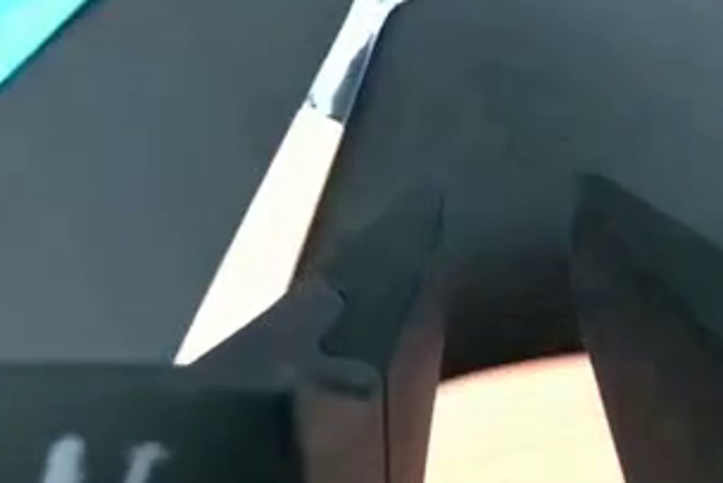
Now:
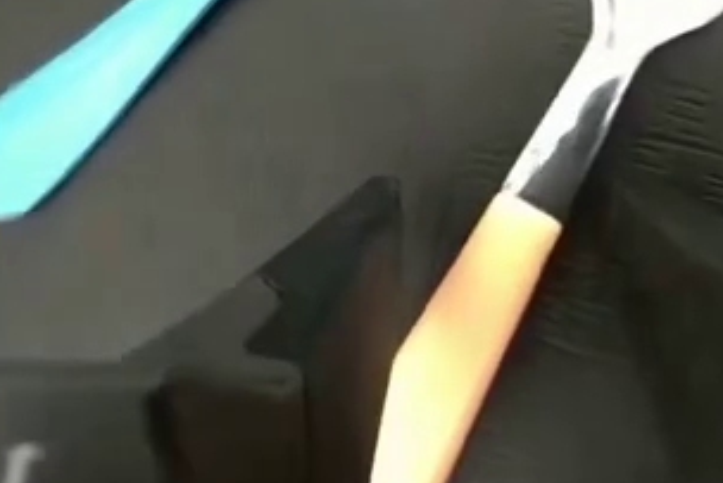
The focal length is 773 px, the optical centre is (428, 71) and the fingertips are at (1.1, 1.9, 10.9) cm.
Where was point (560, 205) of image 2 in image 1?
[343, 111]
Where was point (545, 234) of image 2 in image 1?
[333, 134]
